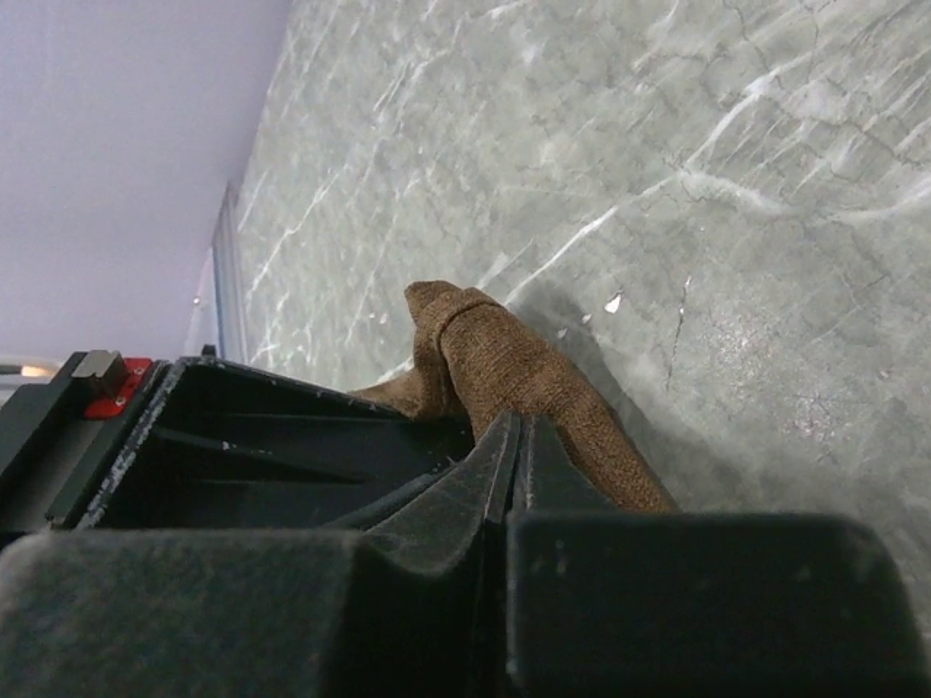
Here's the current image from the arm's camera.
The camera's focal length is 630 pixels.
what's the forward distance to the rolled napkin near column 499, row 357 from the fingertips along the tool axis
0.017 meters

